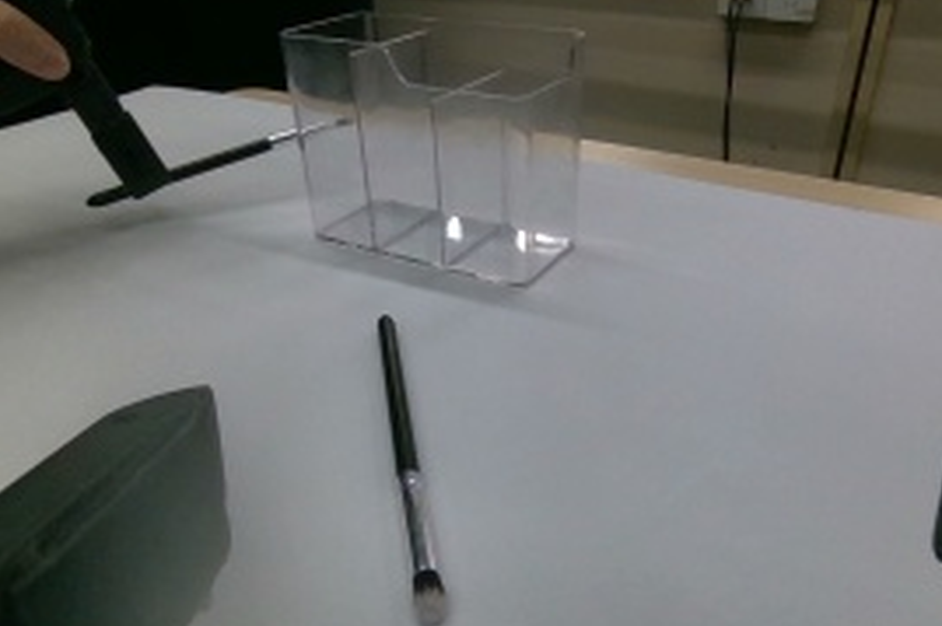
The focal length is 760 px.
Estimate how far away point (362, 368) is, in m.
0.292
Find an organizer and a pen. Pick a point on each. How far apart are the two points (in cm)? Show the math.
Organizer: pixel (435, 99), depth ≈ 31.3 cm
Pen: pixel (428, 596), depth ≈ 19.5 cm
Difference in the image plane ≈ 16.9 cm
Depth difference = 31.3 - 19.5 = 11.8 cm
Total distance = √(difference in the image plane² + depth difference²) = √(16.9² + 11.8²) = 20.6 cm
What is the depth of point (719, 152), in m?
1.511
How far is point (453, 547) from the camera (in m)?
0.216
